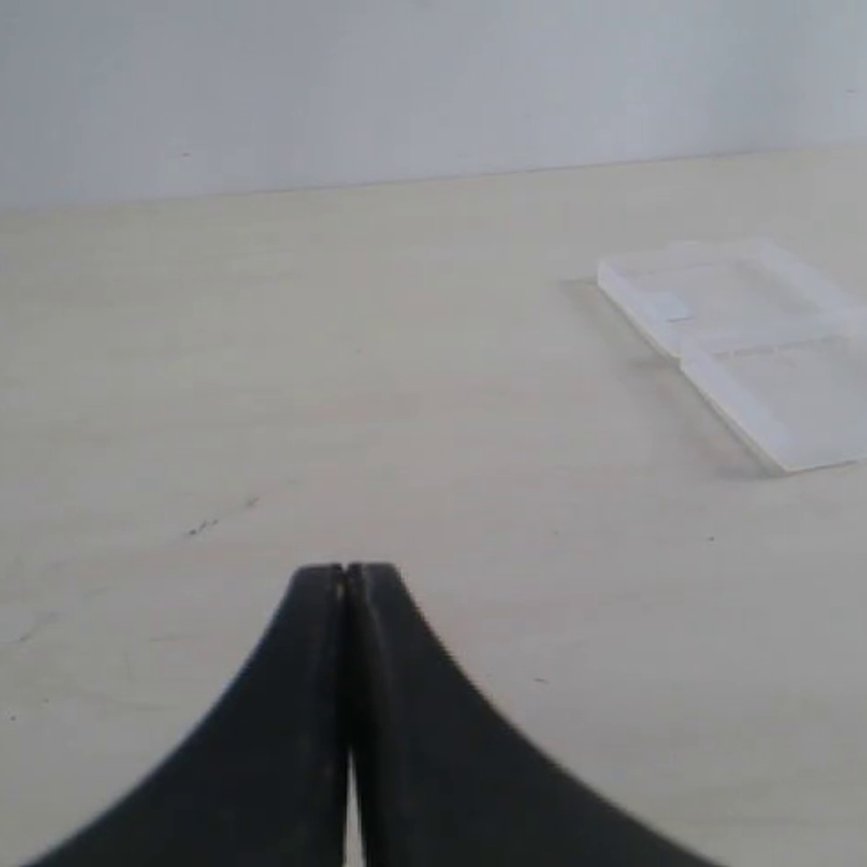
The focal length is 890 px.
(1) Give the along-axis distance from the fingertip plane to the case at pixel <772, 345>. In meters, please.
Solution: 0.350 meters along the approach axis.
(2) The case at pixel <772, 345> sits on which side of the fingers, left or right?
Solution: Right, no doubt.
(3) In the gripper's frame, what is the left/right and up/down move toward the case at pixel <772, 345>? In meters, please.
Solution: Move 0.229 meters to the right and 0.070 meters down.
